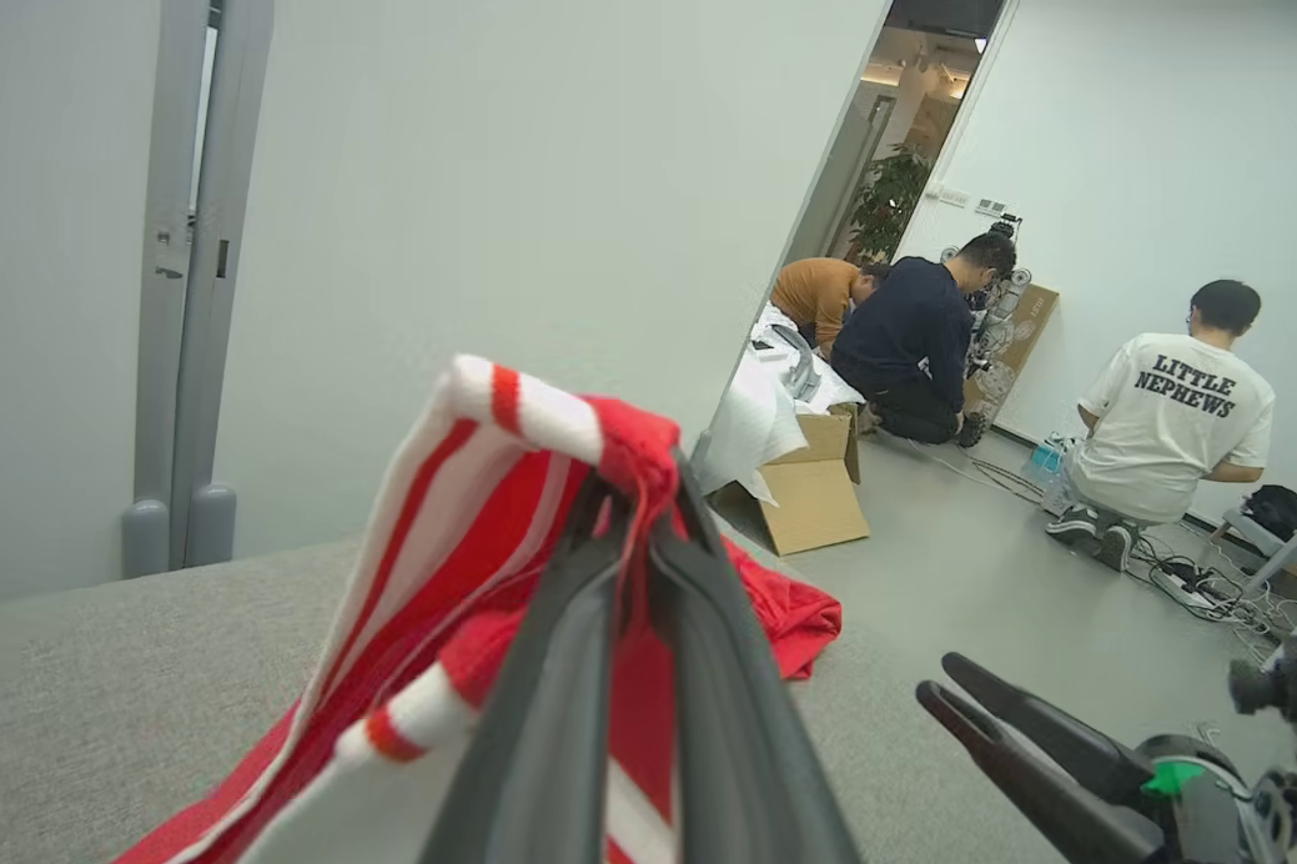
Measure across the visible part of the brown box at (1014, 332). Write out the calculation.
Actual size ≈ 70.7 cm
Edges: (972, 412), (1039, 287)
Size in the image = √((1039 − 972)² + (412 − 287)²) = 142 px
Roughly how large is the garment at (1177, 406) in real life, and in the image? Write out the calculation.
Actual size ≈ 60.6 cm
Edges: (1156, 521), (1190, 337)
Size in the image = √((1190 − 1156)² + (521 − 337)²) = 187 px
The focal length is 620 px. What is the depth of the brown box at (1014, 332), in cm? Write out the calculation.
Distance from the camera = focal length × actual size / size in the image = 620 × 70.7 / 142 = 308.7 cm
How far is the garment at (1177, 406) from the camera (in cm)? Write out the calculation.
Distance from the camera = focal length × actual size / size in the image = 620 × 60.6 / 187 = 200.9 cm
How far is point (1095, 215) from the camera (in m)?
2.81
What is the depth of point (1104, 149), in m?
2.75
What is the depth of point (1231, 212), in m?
2.54
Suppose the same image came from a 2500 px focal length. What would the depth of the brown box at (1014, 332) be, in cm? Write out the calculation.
Distance from the camera = focal length × actual size / size in the image = 2500 × 70.7 / 142 = 1244.7 cm
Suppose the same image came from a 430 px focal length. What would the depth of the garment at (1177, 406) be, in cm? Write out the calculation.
Distance from the camera = focal length × actual size / size in the image = 430 × 60.6 / 187 = 139.3 cm
